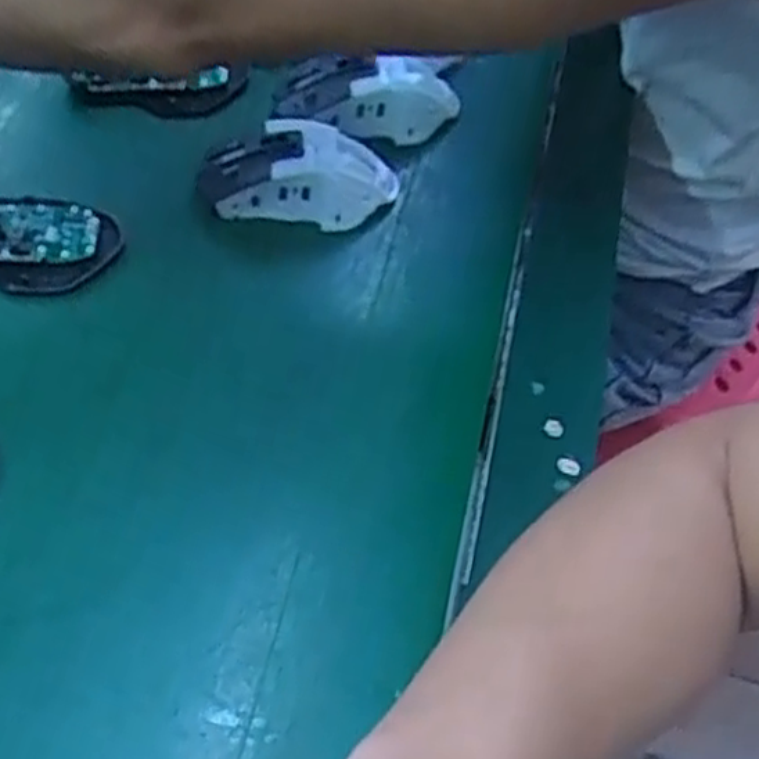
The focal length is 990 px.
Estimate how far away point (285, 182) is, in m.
0.559
